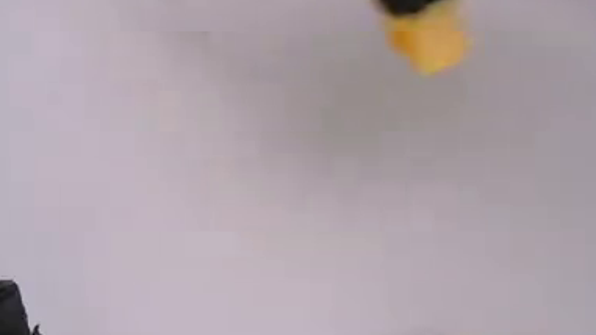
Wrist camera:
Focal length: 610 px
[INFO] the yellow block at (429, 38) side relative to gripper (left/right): right
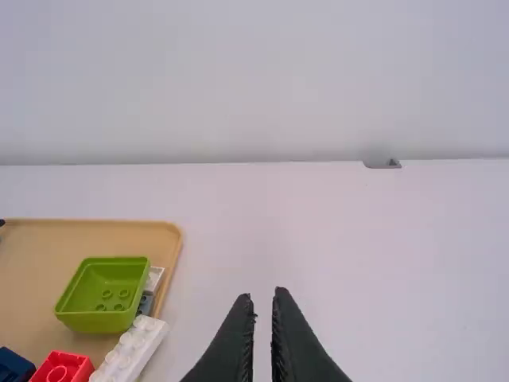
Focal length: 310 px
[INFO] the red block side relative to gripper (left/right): left
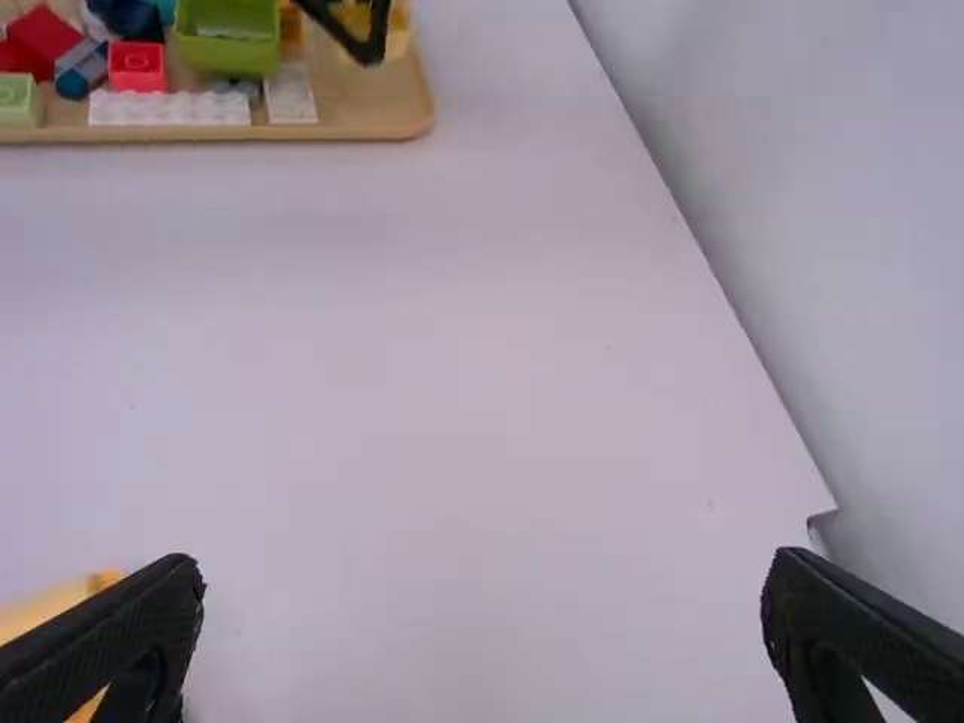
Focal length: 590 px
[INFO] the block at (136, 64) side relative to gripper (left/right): left
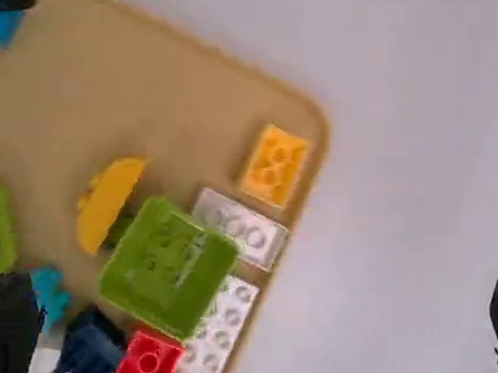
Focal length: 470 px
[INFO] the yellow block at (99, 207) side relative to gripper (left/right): left
